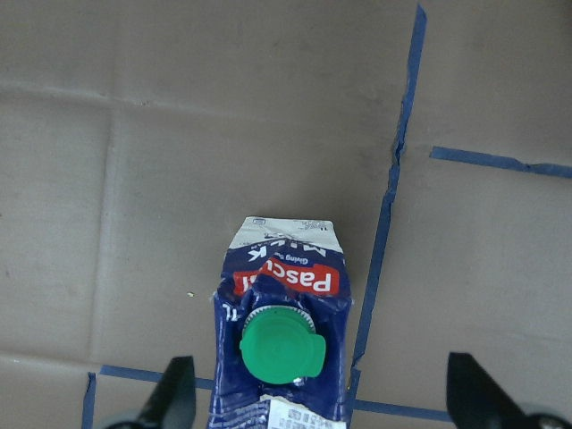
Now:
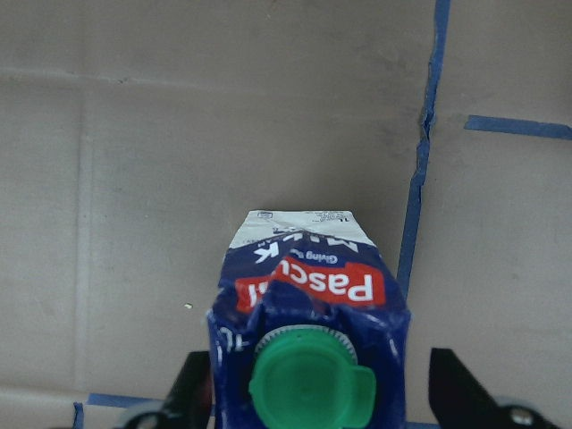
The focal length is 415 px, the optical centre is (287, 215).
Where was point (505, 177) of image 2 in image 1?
[462, 199]
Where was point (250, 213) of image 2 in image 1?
[247, 218]
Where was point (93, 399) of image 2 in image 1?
[105, 369]
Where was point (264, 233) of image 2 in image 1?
[257, 237]
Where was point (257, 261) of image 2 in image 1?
[250, 259]
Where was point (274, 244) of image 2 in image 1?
[264, 247]
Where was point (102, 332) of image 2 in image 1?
[116, 313]
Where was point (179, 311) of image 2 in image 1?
[182, 298]
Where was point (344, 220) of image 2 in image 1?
[324, 229]
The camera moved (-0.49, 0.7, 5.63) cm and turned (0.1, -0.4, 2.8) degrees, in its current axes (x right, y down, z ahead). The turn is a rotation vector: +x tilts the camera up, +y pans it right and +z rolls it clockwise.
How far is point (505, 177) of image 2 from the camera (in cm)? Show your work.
Same point in image 1: (462, 199)
Lens distortion: small
Without the rotation = (462, 199) rotated by (-0.1, 0.4, -2.8) degrees = (464, 191)
Shift in x = 464 - 505 = -41 px
Pixels from centre = 464 - 287 = 177 px
Depth = (focal length * move right - pixels from centre * move ahead) / shift = (415 * (-0.49) - 177 * 5.63) / (-41) = (-203.35 - 996.51) / (-41) = -1199.86 / (-41) = 29.3 cm
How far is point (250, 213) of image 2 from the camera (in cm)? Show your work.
Same point in image 1: (247, 218)
Lens distortion: small
Without the rotation = (247, 218) rotated by (-0.1, 0.4, -2.8) degrees = (250, 221)
Shift in y = 221 - 213 = 8 px, too small to triangulate
Estimated depth ≈ 29.2 cm
